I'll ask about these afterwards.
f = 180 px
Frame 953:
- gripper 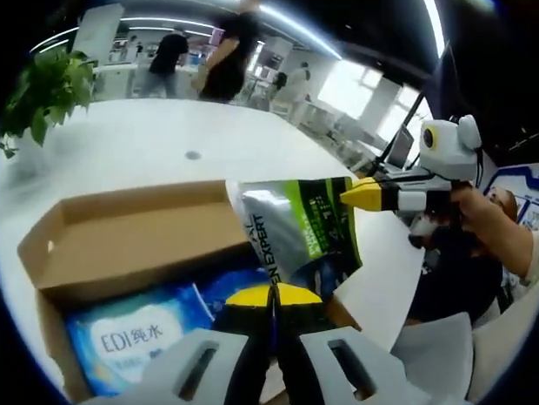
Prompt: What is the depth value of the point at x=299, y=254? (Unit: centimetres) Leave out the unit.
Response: 15.4

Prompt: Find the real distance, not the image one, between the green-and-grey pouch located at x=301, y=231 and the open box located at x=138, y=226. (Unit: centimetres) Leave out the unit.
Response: 21.7

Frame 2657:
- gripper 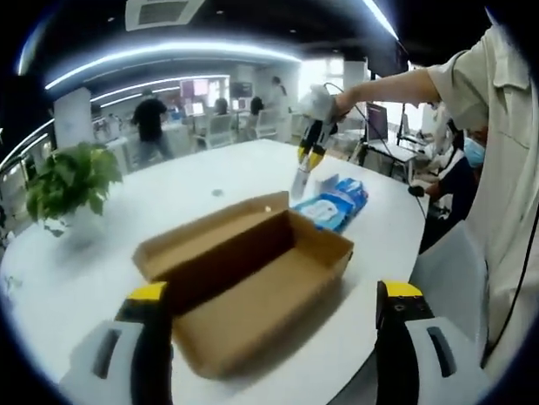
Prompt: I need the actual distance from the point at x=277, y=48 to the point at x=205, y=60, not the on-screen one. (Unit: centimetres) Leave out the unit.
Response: 205.9

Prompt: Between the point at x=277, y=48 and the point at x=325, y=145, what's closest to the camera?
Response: point at x=325, y=145

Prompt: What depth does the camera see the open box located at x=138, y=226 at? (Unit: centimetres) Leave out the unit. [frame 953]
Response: 20.7

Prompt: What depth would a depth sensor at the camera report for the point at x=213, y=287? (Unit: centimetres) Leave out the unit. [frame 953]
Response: 17.3

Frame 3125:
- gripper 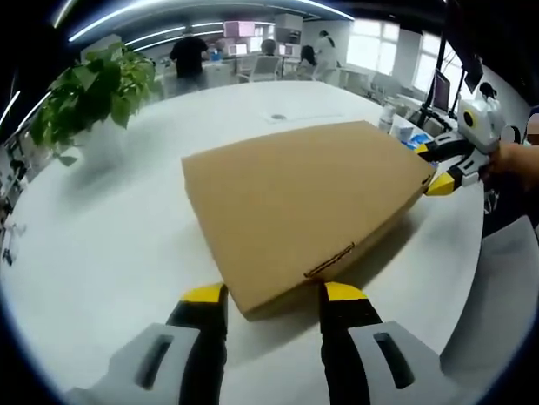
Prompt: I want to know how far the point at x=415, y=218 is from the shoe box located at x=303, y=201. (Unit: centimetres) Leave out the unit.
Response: 25.0

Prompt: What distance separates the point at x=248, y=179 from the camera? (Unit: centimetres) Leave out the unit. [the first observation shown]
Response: 43.8

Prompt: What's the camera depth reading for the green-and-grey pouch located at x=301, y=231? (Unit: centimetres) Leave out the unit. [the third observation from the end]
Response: 16.0

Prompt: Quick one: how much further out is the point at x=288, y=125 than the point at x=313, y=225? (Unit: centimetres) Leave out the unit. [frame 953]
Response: 85.7

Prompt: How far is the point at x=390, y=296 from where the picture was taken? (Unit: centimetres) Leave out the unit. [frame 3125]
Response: 15.8

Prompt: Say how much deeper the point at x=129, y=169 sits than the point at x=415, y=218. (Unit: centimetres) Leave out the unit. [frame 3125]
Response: 7.5

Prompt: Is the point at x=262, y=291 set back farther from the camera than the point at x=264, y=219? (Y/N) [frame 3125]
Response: N.

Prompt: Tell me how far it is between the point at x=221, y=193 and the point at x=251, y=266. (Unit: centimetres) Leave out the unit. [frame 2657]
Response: 33.6

